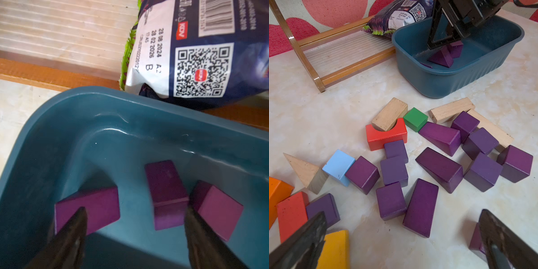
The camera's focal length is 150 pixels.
Hey, is the snack bag at pixel [209, 58] within 4 centimeters of your fingertips right now? Yes or no?
Answer:
No
Is the storage bin at pixel [48, 149] to the gripper's left or to its right?
Answer:
Left
How deep is the wooden shelf rack at pixel [22, 70] relative to the fingertips, in the gripper's pointing direction? Report lengths in cm.
Answer:
About 9.8 centimeters
In this wrist-cam shot, is the wooden shelf rack at pixel [22, 70] on the left or the right side of the fingers?
Answer:
Left
Homework: given the wrist camera view, must the robot's hand move up or down to point directly at the storage bin at pixel [48, 149]?
Answer:
Up
How far is it, along the gripper's heading, from the fingertips to the storage bin at pixel [48, 149]? Report lengths in cm.
Answer:
About 3.7 centimeters
